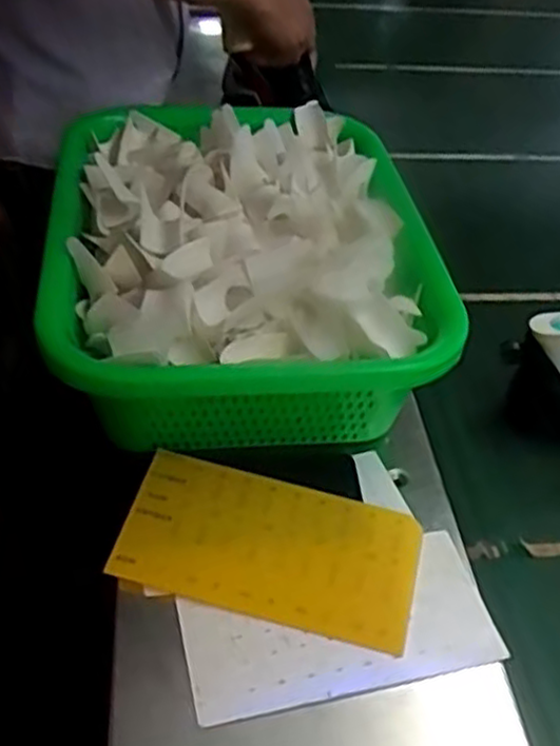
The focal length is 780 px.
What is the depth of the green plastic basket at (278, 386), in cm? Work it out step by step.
Endpoints: (36, 311), (467, 311)
Actual size ≈ 37.3 cm
Apparent size = 467 - 36 = 431 px
Depth = focal length × actual size / apparent size = 780 × 37.3 / 431 = 67.5 cm
